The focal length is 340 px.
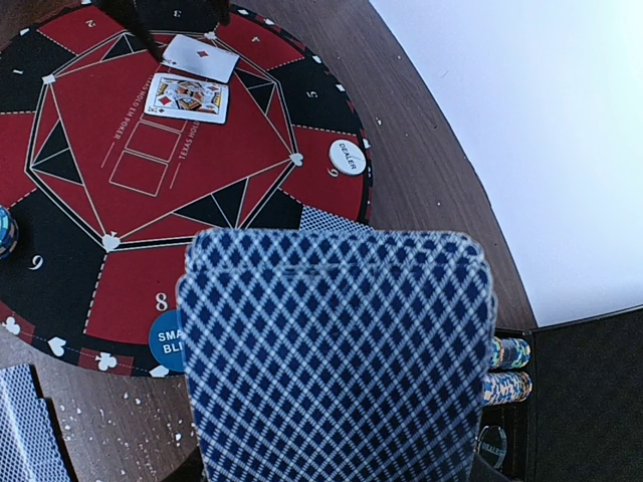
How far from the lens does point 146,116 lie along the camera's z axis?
0.941 feet

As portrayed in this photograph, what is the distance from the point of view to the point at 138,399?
0.678 ft

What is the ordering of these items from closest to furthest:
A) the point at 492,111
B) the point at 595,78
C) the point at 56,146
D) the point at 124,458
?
the point at 124,458 < the point at 56,146 < the point at 595,78 < the point at 492,111

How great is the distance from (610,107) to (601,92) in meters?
0.025

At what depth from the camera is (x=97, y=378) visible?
19.7cm

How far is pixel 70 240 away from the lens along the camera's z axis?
21.9cm

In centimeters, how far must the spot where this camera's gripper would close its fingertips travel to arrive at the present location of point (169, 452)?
19.3

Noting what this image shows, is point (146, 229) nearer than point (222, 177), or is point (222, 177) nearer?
point (146, 229)

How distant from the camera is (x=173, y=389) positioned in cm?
22.3

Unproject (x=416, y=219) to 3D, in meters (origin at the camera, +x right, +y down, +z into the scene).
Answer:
(0.111, -0.023, 0.409)

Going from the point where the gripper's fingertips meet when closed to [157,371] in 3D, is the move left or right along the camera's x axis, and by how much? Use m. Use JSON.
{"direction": "left", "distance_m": 0.127}

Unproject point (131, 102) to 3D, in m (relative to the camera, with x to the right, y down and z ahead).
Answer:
(-0.194, -0.134, 0.283)

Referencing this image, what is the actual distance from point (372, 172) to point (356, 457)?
0.368m

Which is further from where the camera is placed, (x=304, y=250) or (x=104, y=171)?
(x=104, y=171)

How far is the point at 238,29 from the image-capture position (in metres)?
0.390

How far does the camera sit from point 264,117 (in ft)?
1.161

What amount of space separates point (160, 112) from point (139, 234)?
0.130m

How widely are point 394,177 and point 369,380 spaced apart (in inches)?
15.07

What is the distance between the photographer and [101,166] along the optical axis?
0.251m

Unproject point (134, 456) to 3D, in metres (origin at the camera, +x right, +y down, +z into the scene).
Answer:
(-0.141, 0.161, 0.187)

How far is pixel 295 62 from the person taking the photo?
0.414 meters

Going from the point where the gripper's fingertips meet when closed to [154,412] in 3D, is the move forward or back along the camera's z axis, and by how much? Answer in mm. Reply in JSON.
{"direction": "forward", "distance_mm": 117}

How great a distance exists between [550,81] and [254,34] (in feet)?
1.424

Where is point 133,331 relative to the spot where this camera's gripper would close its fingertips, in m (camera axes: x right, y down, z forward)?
(-0.147, 0.016, 0.130)

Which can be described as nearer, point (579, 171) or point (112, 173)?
point (112, 173)

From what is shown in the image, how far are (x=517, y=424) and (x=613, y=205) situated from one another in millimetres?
324

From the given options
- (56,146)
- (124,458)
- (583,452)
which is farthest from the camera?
(583,452)
